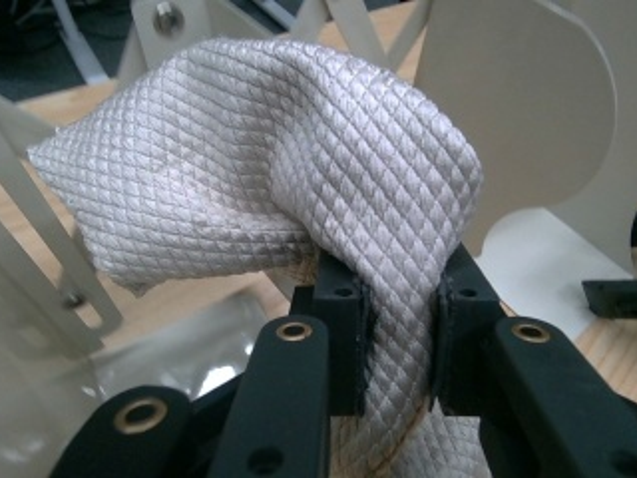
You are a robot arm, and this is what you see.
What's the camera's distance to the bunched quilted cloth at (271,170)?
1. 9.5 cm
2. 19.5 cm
1

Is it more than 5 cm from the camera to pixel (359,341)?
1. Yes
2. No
1

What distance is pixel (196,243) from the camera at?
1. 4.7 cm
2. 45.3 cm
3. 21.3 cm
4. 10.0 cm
4

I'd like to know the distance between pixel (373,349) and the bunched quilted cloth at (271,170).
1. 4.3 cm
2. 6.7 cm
1

